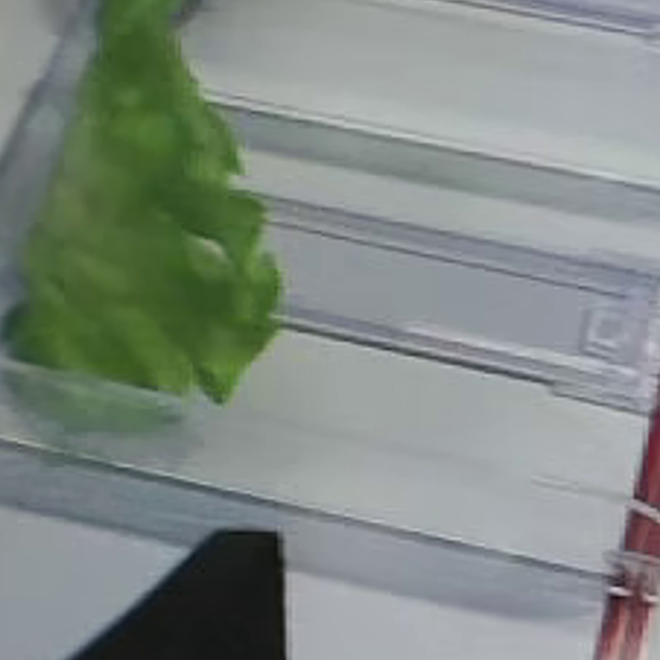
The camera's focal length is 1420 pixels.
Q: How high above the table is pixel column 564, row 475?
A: 0.0 in
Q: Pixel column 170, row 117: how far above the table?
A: 3.4 in
